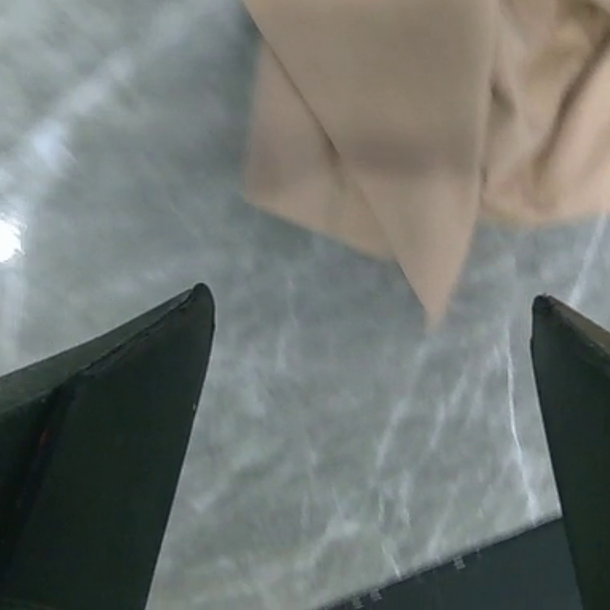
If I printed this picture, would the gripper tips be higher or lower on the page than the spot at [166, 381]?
higher

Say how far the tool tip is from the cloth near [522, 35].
about 14.6 centimetres

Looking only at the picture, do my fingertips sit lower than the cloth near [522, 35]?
yes

